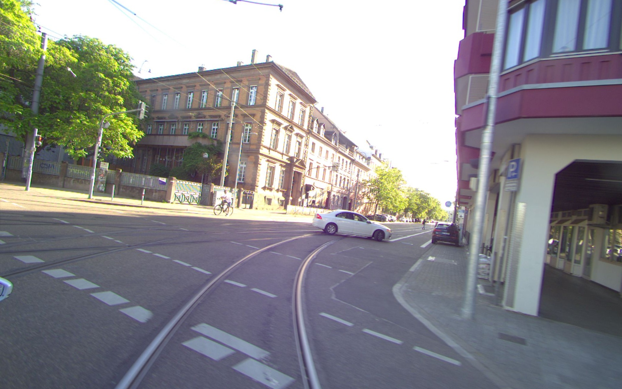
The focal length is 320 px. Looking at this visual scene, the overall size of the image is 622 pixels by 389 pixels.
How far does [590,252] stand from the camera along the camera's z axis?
1352 cm

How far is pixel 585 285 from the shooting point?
1126 centimetres

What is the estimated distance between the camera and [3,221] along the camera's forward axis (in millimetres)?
8227

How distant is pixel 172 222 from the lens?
13.0 m

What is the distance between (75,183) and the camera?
76.5ft

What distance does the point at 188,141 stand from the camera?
36500mm

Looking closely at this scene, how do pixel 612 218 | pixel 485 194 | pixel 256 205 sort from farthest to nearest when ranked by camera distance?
1. pixel 256 205
2. pixel 612 218
3. pixel 485 194

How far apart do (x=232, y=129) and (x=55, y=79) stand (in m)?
17.0

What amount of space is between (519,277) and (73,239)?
31.2 ft

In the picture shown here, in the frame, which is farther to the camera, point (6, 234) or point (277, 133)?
point (277, 133)

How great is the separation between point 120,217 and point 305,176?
1355 inches

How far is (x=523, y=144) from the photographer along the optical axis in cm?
712

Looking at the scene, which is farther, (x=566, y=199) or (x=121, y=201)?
(x=121, y=201)

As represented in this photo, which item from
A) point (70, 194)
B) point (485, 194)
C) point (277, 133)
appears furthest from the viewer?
point (277, 133)

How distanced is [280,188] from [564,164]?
113 ft

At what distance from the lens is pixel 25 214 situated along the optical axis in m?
9.69

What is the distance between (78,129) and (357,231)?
20.3 m

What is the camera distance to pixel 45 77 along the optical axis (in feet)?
74.4

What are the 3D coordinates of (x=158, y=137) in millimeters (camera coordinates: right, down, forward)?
(-19080, -7764, 39606)

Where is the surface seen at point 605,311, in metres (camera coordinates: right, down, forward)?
(6.85, 2.43, 7.46)

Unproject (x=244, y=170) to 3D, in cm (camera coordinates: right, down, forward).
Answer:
(-776, -355, 3627)

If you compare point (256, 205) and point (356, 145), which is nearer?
point (256, 205)

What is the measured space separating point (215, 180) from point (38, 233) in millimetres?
28664
